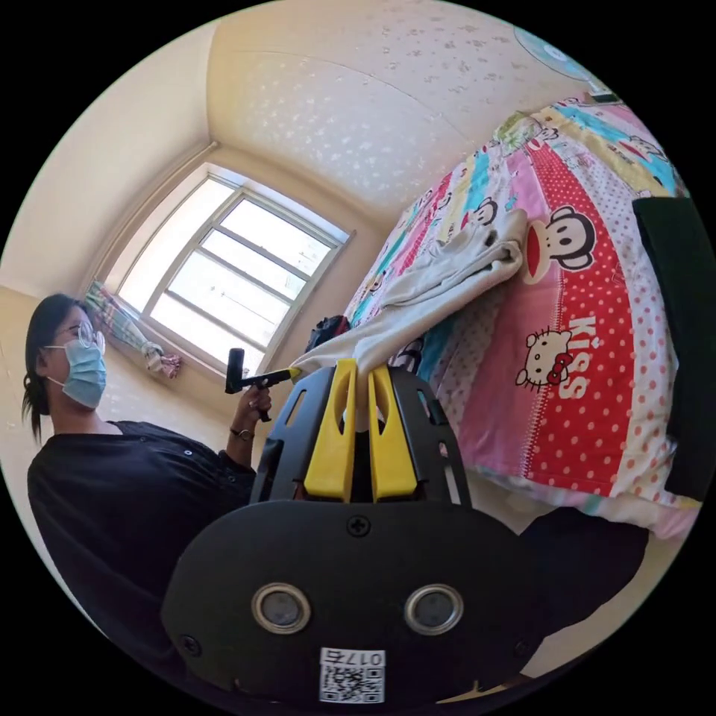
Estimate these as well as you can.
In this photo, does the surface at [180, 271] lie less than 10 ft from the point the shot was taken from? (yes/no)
yes
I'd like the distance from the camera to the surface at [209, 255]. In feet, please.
roughly 6.0 ft
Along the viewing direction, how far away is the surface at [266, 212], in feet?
roughly 6.6 ft
